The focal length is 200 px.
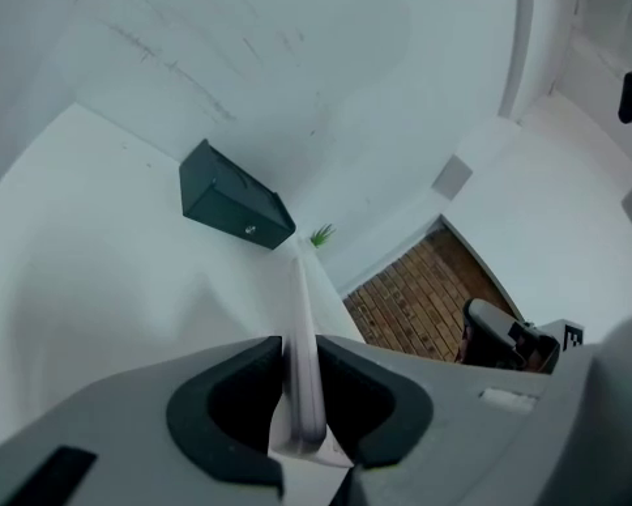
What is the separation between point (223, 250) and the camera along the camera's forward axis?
317mm

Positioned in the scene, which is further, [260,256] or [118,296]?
[260,256]

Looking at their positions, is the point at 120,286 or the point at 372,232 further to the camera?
the point at 372,232

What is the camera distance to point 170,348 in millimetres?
154

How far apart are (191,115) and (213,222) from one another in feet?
0.70

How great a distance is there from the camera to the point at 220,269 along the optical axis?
0.928 feet

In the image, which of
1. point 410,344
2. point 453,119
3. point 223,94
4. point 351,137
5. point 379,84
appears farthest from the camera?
point 410,344

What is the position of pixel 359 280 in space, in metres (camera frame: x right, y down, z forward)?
(0.289, 0.183, 1.297)

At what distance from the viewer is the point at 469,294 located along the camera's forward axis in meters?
1.09

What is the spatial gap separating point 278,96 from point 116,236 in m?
0.38

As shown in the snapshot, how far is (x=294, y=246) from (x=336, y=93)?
45.9 cm

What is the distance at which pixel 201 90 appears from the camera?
24.9cm

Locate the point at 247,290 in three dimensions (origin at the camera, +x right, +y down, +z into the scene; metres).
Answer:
(-0.113, 0.064, 0.314)

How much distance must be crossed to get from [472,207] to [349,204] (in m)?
0.85

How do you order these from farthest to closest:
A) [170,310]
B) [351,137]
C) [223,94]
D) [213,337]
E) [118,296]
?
[351,137]
[223,94]
[213,337]
[170,310]
[118,296]

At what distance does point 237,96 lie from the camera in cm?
29.1

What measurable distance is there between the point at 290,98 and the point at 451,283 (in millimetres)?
1325

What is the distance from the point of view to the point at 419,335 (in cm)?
116.1

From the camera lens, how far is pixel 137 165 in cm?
22.1

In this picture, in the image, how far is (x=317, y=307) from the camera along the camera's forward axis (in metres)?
0.53

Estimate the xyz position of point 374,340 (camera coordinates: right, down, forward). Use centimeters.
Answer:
(39.1, 58.6, 126.2)

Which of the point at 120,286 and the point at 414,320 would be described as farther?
the point at 414,320

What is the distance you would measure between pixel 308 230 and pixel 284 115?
1.594 feet
